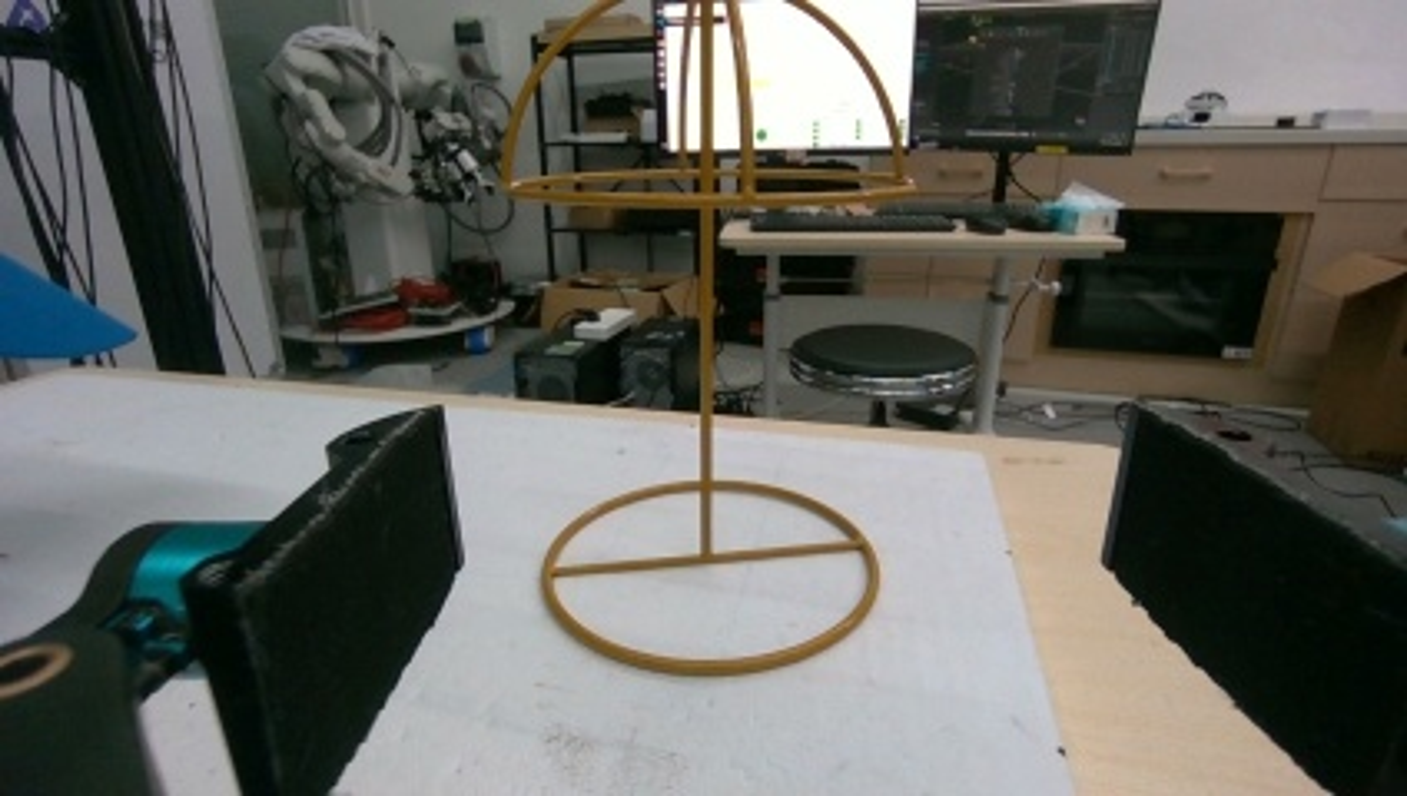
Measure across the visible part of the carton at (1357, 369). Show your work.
Actual span ≈ 53.8 cm
Endpoints: (1357, 253), (1357, 459)
Apparent span = 459 - 253 = 206 px
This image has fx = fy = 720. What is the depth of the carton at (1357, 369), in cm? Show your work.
Depth = focal length × actual span / apparent span = 720 × 53.8 / 206 = 188.0 cm
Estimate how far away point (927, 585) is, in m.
0.334
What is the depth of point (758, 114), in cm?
170.8
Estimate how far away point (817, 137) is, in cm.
170.5
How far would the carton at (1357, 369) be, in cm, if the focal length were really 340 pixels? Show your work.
Depth = focal length × actual span / apparent span = 340 × 53.8 / 206 = 88.8 cm
